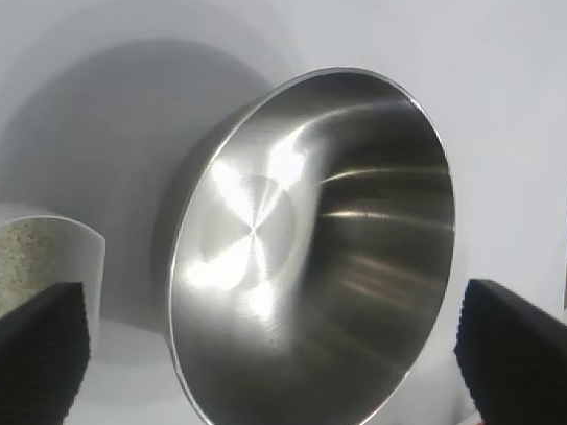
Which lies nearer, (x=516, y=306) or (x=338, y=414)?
(x=516, y=306)

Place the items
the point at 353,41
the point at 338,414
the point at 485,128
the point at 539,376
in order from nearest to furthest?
the point at 539,376
the point at 338,414
the point at 353,41
the point at 485,128

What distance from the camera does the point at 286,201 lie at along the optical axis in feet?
1.239

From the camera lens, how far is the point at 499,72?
52.9 centimetres

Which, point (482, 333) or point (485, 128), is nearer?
point (482, 333)

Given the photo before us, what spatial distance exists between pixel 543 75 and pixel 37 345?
1.991 feet

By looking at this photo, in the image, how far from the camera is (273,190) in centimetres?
37.0

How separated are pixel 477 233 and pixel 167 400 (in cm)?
33.9

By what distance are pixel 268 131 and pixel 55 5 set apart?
0.141 meters

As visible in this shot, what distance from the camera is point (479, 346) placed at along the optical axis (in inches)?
4.53

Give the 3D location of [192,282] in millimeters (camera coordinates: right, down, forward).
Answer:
(-59, 45, 353)

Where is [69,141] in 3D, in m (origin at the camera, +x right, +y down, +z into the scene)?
(-0.119, -0.039, 0.298)

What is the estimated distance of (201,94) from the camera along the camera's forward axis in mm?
345

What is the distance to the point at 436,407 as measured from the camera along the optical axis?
22.06 inches

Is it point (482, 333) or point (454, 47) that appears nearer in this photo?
point (482, 333)

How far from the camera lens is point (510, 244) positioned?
585mm

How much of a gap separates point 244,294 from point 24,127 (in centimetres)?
17.5

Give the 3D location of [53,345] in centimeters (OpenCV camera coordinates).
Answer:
(-4.5, 2.6, 10.7)

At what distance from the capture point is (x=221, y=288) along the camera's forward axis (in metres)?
0.364

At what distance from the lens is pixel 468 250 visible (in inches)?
21.05

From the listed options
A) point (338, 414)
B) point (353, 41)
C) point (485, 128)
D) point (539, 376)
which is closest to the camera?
point (539, 376)

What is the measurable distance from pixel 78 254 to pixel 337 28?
24.8 centimetres

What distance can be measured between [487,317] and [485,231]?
1.535 ft
